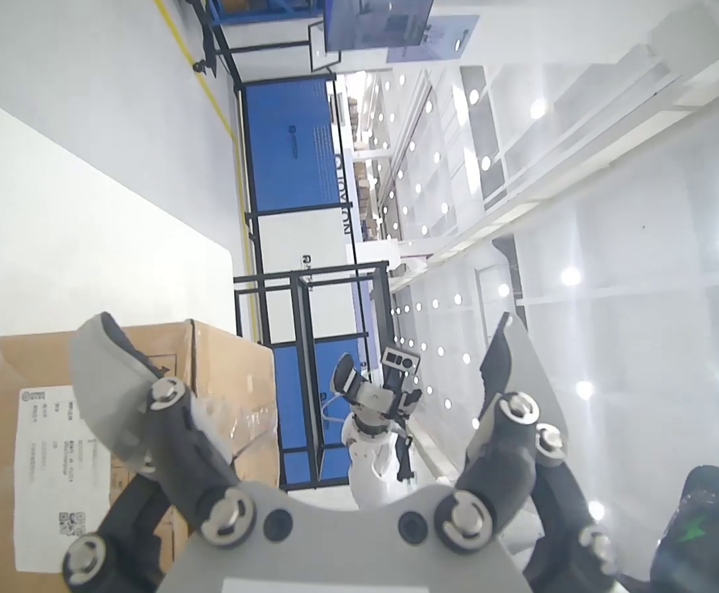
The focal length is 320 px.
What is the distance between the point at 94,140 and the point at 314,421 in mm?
1454

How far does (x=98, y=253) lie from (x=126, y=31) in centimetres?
189.0

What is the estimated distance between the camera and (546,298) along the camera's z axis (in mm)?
4818

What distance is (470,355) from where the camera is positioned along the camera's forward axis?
5870 millimetres

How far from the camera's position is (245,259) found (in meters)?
3.22

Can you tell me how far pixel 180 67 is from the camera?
6.782ft

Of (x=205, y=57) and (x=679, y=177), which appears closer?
(x=205, y=57)

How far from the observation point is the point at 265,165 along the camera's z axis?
334.7 centimetres

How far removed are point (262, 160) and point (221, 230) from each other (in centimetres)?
117.2

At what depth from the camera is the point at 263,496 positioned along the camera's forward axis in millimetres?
59

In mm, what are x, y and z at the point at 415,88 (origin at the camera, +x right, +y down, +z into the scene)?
(857, -3202, 4877)

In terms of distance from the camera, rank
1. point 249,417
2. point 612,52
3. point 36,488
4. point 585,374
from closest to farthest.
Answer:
1. point 36,488
2. point 249,417
3. point 612,52
4. point 585,374

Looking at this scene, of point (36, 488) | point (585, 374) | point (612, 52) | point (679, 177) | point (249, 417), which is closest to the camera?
point (36, 488)

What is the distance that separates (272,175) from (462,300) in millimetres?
4082

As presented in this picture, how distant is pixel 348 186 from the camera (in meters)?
3.46

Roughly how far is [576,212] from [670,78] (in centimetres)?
175.2

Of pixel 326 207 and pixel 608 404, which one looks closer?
pixel 326 207

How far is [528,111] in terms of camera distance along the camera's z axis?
170.97 inches

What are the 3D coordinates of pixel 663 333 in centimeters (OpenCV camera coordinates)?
(372.8, 44.6, 381.0)

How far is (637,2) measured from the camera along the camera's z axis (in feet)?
8.79

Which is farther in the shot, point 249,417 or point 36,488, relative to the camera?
point 249,417

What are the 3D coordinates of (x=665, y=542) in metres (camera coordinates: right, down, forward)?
(0.489, 0.389, 0.459)

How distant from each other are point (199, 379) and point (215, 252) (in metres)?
0.59
